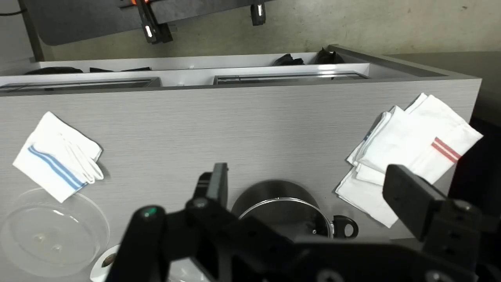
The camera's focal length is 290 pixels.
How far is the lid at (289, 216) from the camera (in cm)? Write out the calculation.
Actual span ≈ 18.7 cm
Edges: (258, 203), (332, 234)
Apparent span = √((332 - 258)² + (234 - 203)²) = 80 px
Distance from the camera = focal length · actual span / apparent span = 290 · 18.7 / 80 = 67.8 cm
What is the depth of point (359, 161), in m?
0.726
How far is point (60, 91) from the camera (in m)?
0.644
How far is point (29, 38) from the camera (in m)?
1.257
